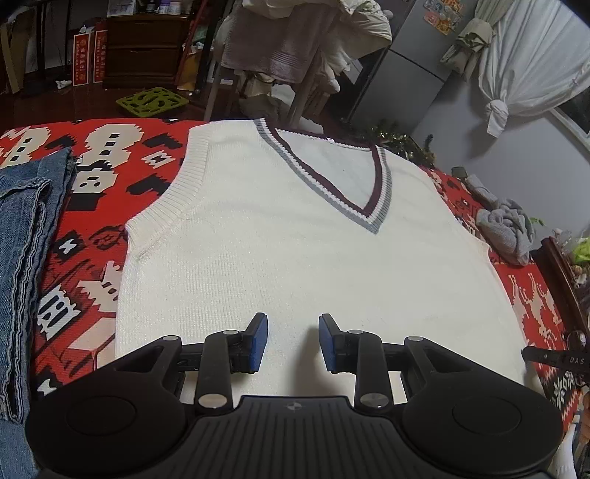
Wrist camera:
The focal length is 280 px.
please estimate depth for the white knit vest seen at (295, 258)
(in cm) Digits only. 20.6
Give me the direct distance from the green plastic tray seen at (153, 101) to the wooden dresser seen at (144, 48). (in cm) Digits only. 42.6
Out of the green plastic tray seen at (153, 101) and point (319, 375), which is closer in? point (319, 375)
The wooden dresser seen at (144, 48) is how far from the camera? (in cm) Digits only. 99.4
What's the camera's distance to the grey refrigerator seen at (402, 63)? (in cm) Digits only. 118.7
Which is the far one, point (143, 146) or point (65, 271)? point (143, 146)
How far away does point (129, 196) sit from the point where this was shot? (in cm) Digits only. 19.4
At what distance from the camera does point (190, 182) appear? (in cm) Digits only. 21.5
